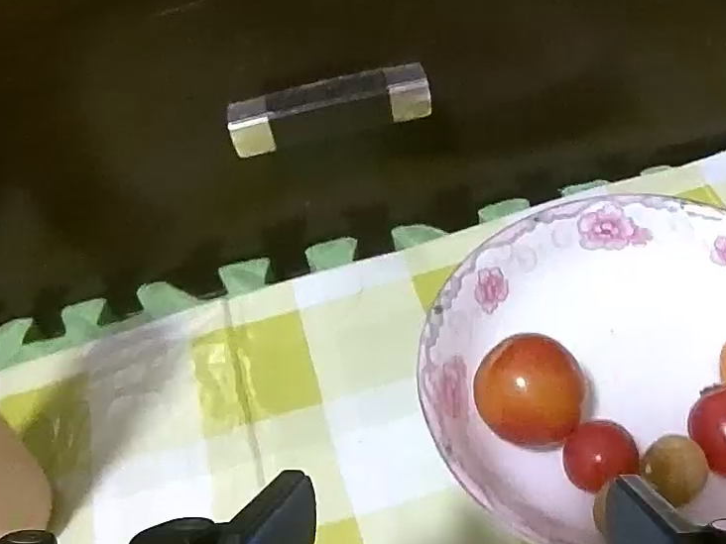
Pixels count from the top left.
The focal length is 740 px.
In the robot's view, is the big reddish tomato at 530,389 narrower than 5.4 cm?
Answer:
Yes.
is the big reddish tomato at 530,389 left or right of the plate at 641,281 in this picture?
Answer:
Left.
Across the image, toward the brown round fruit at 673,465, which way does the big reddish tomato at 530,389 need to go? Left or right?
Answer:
Right.
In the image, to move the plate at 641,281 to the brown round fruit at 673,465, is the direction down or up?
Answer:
Down.
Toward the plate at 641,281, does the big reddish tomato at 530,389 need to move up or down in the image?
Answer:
Up.
